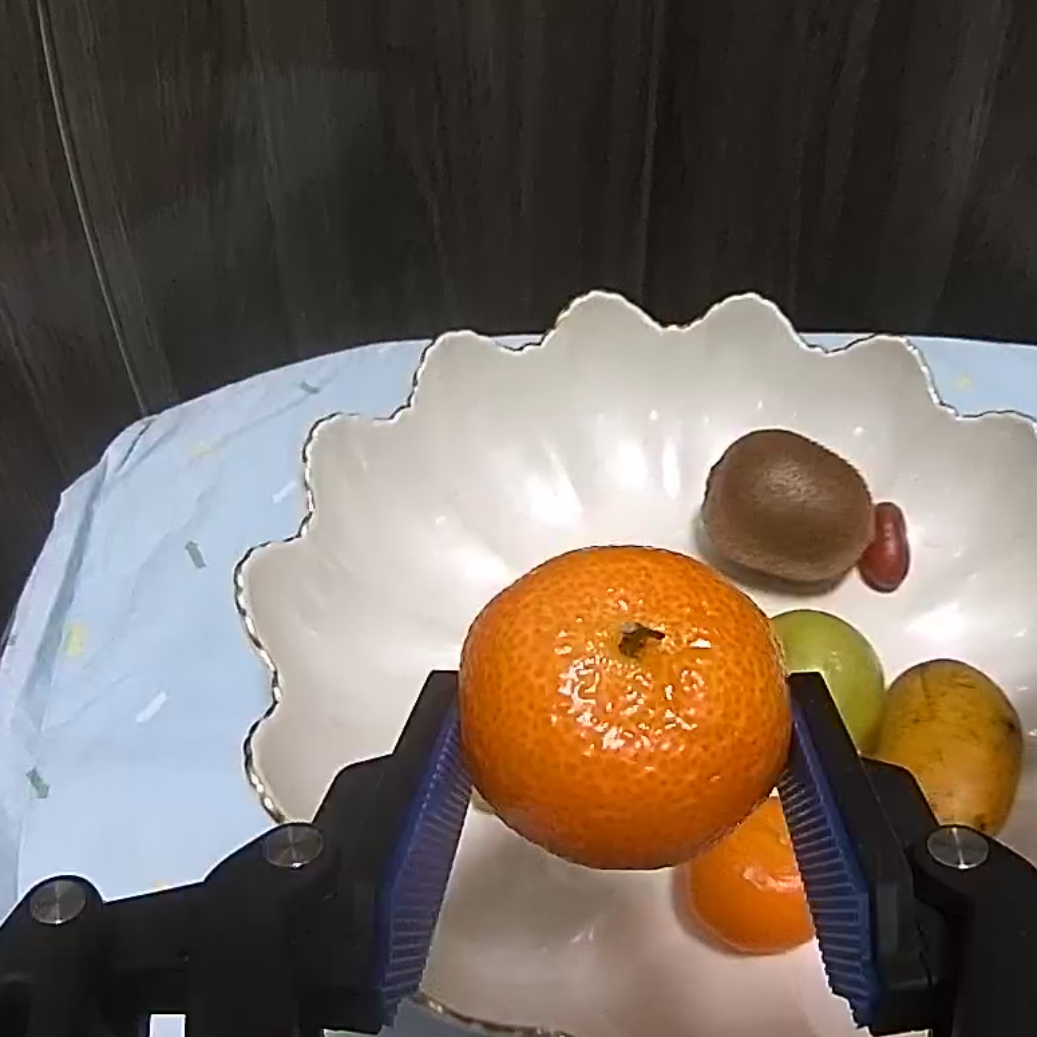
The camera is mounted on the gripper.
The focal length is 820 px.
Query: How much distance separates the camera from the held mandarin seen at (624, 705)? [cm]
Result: approx. 9 centimetres
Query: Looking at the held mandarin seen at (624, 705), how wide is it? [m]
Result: approx. 0.04 metres
